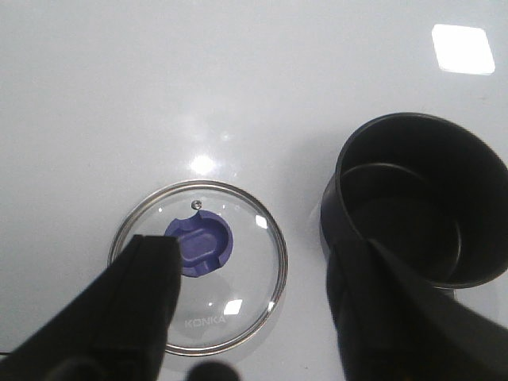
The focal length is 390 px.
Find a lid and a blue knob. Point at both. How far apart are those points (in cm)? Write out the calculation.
Lid: pixel (230, 237), depth ~ 34.5 cm
Blue knob: pixel (203, 234), depth ~ 35.1 cm
Difference across the image ~ 2.5 cm
Depth difference = 35.1 - 34.5 = 0.6 cm
Distance = sqrt(difference across the image**2 + depth difference**2) = sqrt(2.5**2 + 0.6**2) = 2.6 cm
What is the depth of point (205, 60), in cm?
51.7
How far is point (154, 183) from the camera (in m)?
0.425
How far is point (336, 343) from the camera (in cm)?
36.5
